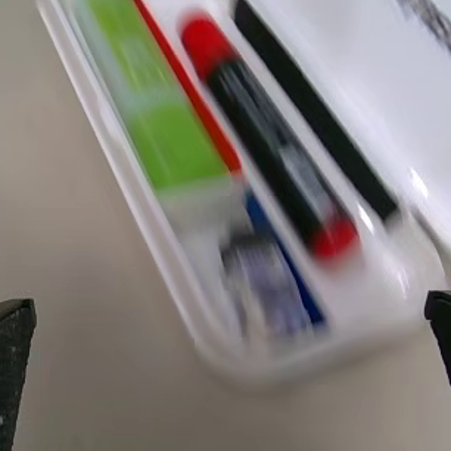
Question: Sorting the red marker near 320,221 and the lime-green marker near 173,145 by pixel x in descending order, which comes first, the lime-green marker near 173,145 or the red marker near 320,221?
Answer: the red marker

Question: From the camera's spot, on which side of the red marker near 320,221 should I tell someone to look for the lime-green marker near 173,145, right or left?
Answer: left

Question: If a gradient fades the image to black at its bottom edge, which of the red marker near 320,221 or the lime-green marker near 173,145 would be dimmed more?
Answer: the red marker

